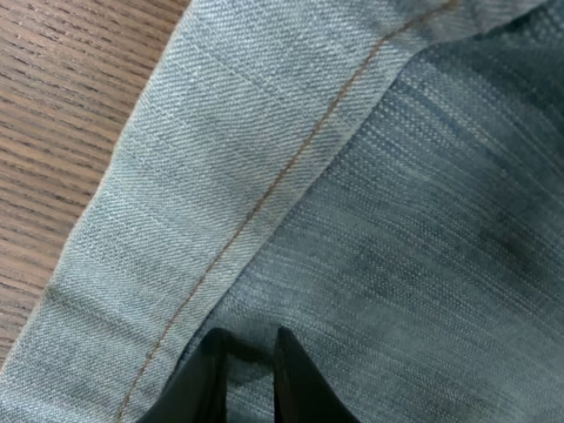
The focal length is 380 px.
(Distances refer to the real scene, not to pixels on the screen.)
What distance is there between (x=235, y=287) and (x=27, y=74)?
2.77 inches

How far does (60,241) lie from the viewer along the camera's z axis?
9.0cm

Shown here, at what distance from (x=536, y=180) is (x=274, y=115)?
0.074 m

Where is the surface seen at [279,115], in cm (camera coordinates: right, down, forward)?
(-0.1, -2.3, 9.1)

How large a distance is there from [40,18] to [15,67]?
0.012 meters

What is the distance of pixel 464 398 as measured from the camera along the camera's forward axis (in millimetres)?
121

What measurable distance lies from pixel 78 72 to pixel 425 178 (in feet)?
0.290

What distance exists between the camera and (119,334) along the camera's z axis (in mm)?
96

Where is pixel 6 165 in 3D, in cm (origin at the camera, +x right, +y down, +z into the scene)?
(-6.5, -1.1, 8.5)

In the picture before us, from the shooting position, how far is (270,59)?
0.287ft

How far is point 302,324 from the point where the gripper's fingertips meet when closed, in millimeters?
18

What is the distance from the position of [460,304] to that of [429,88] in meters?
0.062

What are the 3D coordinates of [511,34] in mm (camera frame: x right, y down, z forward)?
(55, -42, 95)

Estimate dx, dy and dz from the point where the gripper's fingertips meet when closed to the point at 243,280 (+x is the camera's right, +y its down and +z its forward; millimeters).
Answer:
(-2, -16, 5)

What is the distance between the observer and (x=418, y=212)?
0.340 feet

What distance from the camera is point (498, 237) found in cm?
11.0

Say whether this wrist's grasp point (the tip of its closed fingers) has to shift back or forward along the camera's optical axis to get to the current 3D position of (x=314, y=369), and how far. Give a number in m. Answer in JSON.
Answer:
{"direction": "back", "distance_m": 0.023}

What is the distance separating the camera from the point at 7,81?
8.1cm

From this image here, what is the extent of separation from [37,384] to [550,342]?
0.489ft

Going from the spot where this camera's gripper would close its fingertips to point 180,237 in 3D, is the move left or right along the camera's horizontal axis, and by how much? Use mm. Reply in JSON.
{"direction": "left", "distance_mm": 17}

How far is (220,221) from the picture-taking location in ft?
0.310

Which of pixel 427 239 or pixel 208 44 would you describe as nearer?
pixel 208 44

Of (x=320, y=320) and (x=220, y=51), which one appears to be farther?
(x=320, y=320)

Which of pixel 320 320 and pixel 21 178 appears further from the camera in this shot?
pixel 320 320

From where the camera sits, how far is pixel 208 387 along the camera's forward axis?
0.212 ft
